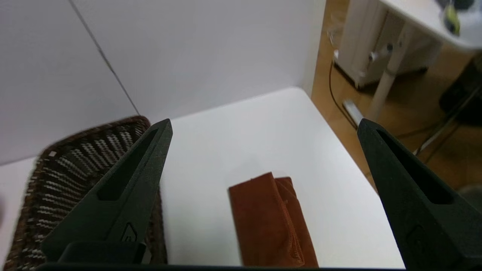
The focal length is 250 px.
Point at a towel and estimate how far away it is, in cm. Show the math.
Pixel: (269, 222)
Edge pixels: (236, 235), (304, 216)
Size in the image = √((304 - 236)² + (235 - 216)²) = 71 px
Actual size ≈ 11.3 cm
Distance from the camera = focal length × actual size / size in the image = 250 × 11.3 / 71 = 39.8 cm
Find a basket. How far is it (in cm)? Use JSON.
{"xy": [57, 177], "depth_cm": 44.3}
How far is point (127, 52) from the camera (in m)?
0.43
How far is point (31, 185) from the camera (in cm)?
39.9
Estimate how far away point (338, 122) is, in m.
1.37
